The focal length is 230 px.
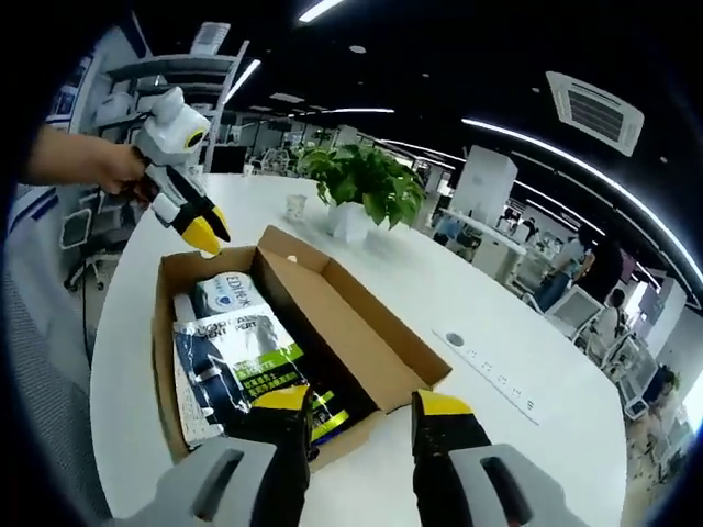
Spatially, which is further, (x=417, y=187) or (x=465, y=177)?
(x=465, y=177)

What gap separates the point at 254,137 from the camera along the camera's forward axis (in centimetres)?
507.5

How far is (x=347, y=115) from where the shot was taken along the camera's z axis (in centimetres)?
528.7

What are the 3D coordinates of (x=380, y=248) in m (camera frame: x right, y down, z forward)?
(0.060, -0.109, 0.745)

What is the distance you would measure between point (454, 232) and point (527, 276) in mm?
1549

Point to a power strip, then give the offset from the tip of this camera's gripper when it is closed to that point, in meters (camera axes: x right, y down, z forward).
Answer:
[489, 370], offset (0.229, 0.111, 0.241)

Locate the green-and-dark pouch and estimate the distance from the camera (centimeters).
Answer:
(247, 362), 18.4 centimeters

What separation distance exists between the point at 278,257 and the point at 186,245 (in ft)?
0.91

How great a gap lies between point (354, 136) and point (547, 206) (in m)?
5.71

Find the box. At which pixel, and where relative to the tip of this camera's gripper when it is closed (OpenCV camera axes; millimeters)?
[290,326], offset (-92, -5, 122)

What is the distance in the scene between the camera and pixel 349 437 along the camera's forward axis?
13.8 cm

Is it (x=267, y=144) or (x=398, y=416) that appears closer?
(x=398, y=416)

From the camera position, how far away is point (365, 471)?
0.580 feet

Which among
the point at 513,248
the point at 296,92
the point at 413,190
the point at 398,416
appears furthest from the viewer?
the point at 296,92

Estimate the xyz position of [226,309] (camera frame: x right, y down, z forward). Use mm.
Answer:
(-152, 30, 228)

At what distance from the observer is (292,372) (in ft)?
0.65

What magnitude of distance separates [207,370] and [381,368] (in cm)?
17.8

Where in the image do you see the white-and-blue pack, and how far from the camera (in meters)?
(225, 291), 0.254 meters

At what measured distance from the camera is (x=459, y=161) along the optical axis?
507.7cm

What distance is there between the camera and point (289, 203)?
0.72m

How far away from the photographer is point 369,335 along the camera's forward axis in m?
0.33
